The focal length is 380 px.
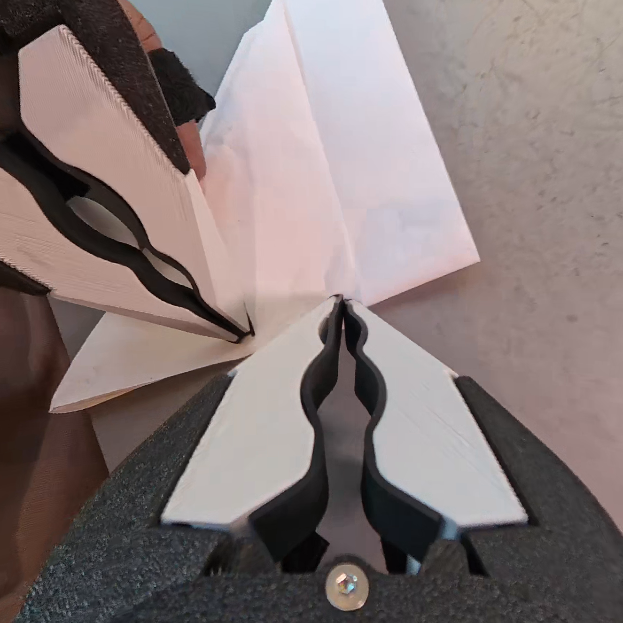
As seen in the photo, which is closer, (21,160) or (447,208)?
(21,160)

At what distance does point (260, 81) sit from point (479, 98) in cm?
9.6

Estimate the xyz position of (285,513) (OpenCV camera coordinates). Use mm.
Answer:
(-4, 37, 65)

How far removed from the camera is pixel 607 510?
0.412ft

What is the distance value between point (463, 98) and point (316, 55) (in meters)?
0.07

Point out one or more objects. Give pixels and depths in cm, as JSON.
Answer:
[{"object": "table", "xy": [579, 137], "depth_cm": 15.0}, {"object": "folded white paper", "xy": [335, 167], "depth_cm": 17.0}]

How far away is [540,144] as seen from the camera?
0.15 meters

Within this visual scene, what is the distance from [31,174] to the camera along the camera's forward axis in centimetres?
12.1

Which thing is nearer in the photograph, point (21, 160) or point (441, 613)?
point (441, 613)

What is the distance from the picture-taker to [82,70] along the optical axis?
10.8 centimetres

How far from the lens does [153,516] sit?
0.212 feet

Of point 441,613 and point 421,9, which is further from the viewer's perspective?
point 421,9

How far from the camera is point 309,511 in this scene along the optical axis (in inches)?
2.71

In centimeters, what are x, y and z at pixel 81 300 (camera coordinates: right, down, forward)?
(-7.3, -0.2, 13.2)

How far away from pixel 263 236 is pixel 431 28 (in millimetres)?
115

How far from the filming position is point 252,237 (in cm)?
17.3

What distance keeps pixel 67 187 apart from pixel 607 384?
207 mm

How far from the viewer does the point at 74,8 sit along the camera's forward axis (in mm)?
103
